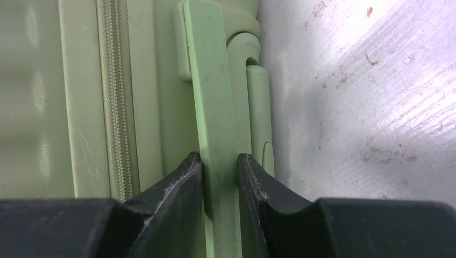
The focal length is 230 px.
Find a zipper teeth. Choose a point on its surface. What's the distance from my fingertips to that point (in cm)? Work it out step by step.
Where the fingertips would meet: at (221, 157), depth ≈ 14.9 cm
Zipper teeth: at (124, 166), depth ≈ 11.7 cm
Ahead = object depth - fingertip depth = 11.7 - 14.9 = -3.2 cm
Right of the fingertips ≈ -4.8 cm
Down from the fingertips ≈ 0.1 cm
Total distance = √(ahead² + right² + down²) = √((-3.2)² + (-4.8)² + 0.1²) = 5.8 cm
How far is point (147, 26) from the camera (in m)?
0.130
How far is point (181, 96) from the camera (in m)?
0.137
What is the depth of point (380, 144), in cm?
13.7
